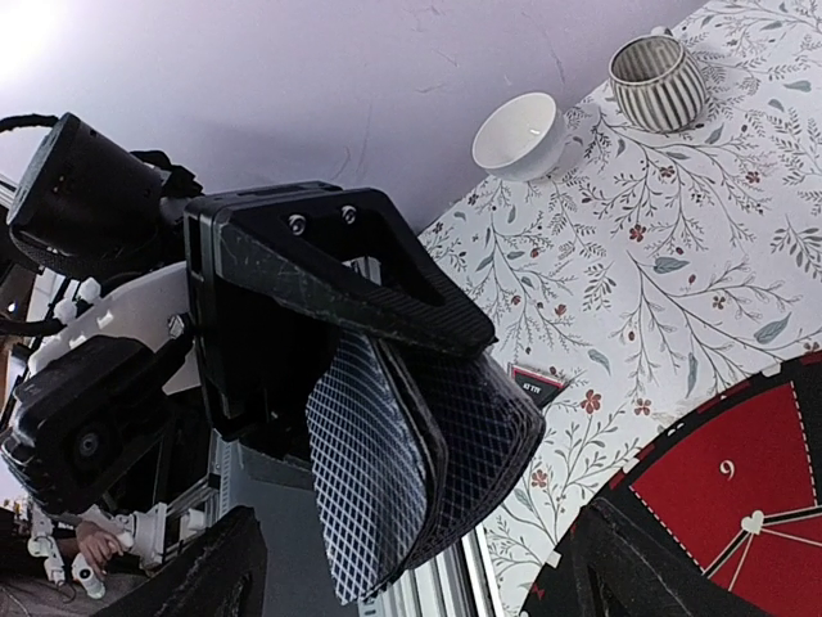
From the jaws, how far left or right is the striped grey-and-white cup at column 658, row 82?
22.7 centimetres right

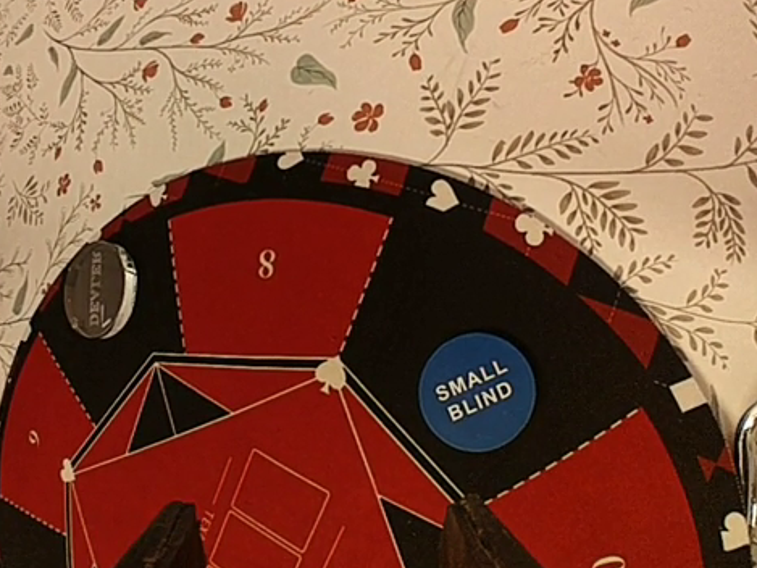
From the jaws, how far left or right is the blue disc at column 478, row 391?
6.5 centimetres right

